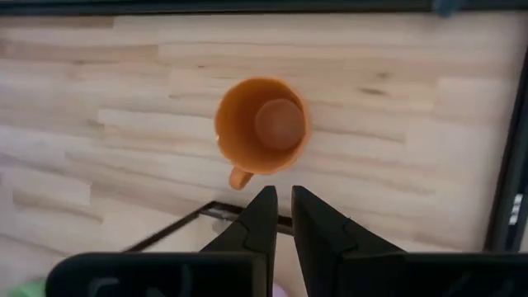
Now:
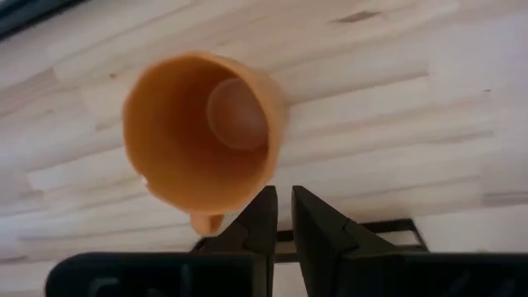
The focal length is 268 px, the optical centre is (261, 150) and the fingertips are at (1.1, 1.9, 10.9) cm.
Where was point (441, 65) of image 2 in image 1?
[413, 140]
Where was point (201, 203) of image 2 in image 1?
[242, 163]
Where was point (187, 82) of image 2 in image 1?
[261, 92]
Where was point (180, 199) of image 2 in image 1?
[232, 155]
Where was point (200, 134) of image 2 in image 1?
[249, 126]
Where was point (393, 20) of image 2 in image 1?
[394, 101]
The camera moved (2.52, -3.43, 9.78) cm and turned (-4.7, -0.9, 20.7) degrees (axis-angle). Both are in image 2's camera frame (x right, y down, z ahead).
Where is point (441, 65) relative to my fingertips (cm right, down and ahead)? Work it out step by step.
In image 1: (413, 140)
Lens distortion: small
Without the rotation = (413, 140) rotated by (4.7, 0.9, -20.7) degrees = (403, 63)
Parallax in x = 403 - 441 = -38 px
Pixels from centre = 403 - 261 = 142 px
Depth = (focal length × move right - pixels from centre × move ahead) / parallax = (268 × 2.52 - 142 × 9.78) / (-38) = (675.36 - 1388.76) / (-38) = -713.4 / (-38) = 18.8 cm
Right of the camera ≈ 12.8 cm
Down from the camera ≈ -6.1 cm
From the fingertips = (right, down, depth) - fingertips = (12.8, -6.1, 18.8) - (1.1, 1.9, 10.9) = (11.7, -8.0, 7.9) cm
Between the fingers? no
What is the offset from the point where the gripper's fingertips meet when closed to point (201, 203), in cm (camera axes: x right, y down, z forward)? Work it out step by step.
In image 1: (242, 163)
Lens distortion: small
Without the rotation = (242, 163) rotated by (4.7, 0.9, -20.7) degrees = (248, 147)
Parallax in y = 147 - 203 = -56 px
Pixels from centre = 147 - 150 = -3 px
Depth = (focal length × move down - pixels from centre × move ahead) / parallax = (268 × (-3.43) - (-3) × 9.78) / (-56) = (-919.24 - (-29.34)) / (-56) = -889.9 / (-56) = 15.9 cm
Right of the camera = (x - centre x) × depth / focal length = (201 - 261) × 15.9 / 268 = -3.6 cm
Down from the camera = (y - centre y) × depth / focal length = (203 - 150) × 15.9 / 268 = 3.1 cm
From the fingertips = (right, down, depth) - fingertips = (-3.6, 3.1, 15.9) - (1.1, 1.9, 10.9) = (-4.7, 1.2, 5.0) cm
Between the fingers? no
